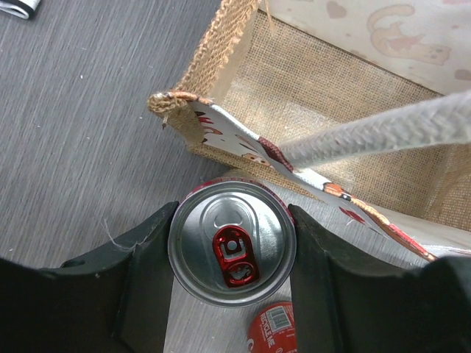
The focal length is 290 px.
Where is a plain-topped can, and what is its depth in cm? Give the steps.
Pixel: (232, 237)
Edge pixels: (171, 266), (291, 218)
Span in the image = √((291 - 171)² + (266 - 218)²) = 129 px
Actual span ≈ 5.2 cm
Distance from the camera = focal length · actual span / span in the image = 290 · 5.2 / 129 = 11.7 cm
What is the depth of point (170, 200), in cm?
24.4
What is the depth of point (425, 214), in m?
0.25
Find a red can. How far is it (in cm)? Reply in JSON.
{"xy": [270, 334], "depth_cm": 20.9}
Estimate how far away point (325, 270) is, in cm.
7.8
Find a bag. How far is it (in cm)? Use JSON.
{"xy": [277, 84], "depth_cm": 24.5}
